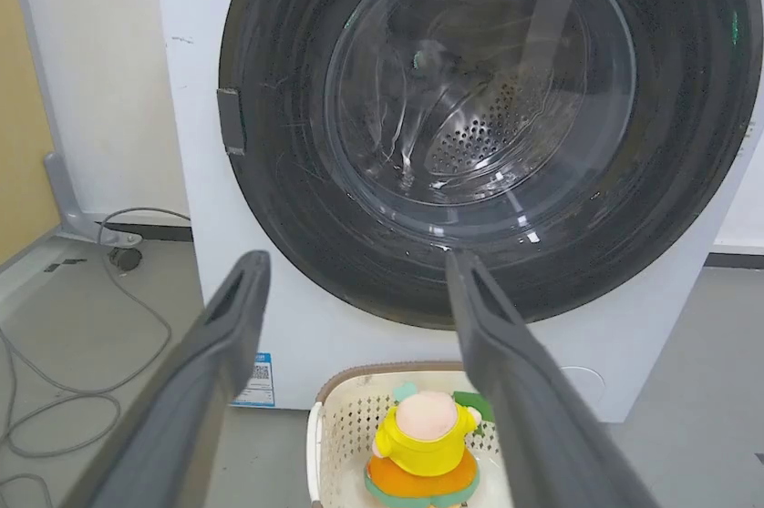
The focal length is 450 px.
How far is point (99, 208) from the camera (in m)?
1.09
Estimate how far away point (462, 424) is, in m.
0.53
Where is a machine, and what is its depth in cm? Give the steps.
Location: (482, 87)
Endpoints: (184, 171), (743, 171)
Size in the image = 743 - 184 = 559 px
True size ~ 58.8 cm
Depth = focal length * true size / size in the image = 450 * 58.8 / 559 = 47.3 cm
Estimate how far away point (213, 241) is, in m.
0.51
